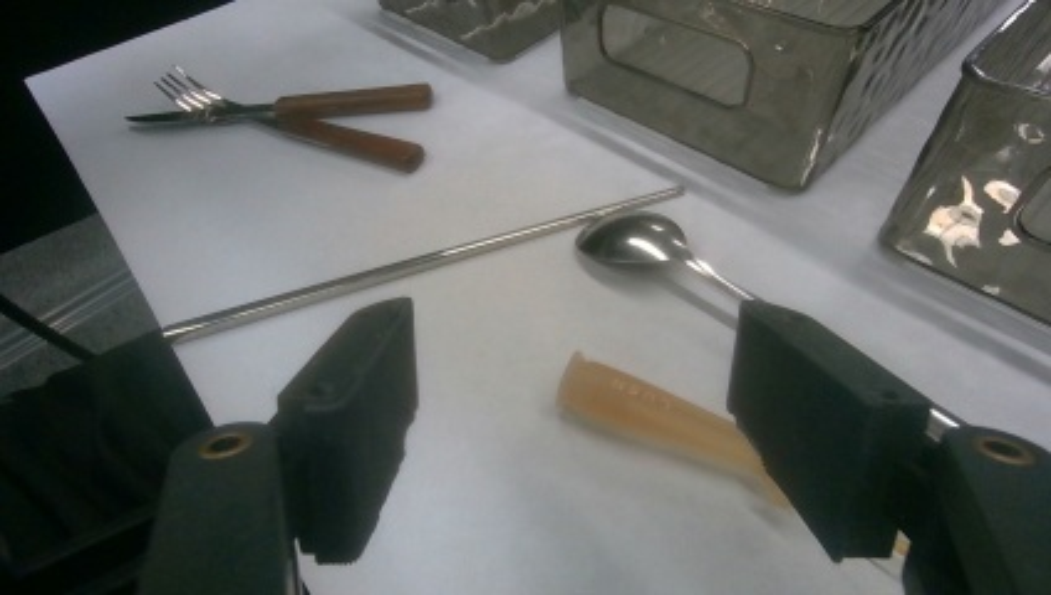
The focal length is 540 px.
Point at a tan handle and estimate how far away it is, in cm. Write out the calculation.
Position in the image: (603, 395)
Opposite edges: (670, 449), (690, 404)
Size in the image = sqrt((690 - 670)^2 + (449 - 404)^2) = 49 px
Physical size: about 1.6 cm
Distance from the camera = focal length * physical size / size in the image = 540 * 1.6 / 49 = 17.6 cm
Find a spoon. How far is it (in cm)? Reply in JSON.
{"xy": [633, 239], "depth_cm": 22.9}
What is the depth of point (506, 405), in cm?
19.6
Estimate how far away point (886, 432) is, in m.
0.07
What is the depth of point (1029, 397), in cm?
17.6
